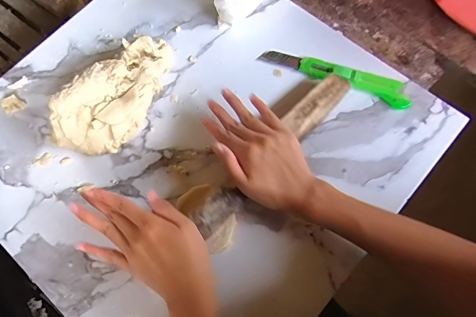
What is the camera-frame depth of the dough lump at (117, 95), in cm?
43.7
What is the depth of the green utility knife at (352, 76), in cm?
46.4
